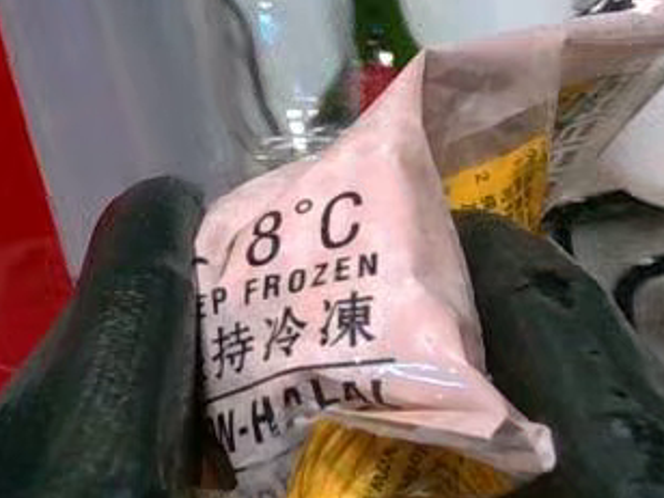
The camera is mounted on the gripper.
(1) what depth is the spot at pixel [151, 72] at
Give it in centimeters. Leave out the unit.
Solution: 38.7
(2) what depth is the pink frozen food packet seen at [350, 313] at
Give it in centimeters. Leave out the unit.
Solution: 6.8
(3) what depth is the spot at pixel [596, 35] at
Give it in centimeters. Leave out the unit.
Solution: 9.3
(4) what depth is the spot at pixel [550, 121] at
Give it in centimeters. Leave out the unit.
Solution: 9.6
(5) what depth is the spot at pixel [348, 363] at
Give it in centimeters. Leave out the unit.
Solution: 6.7
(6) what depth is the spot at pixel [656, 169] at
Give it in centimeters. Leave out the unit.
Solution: 37.5
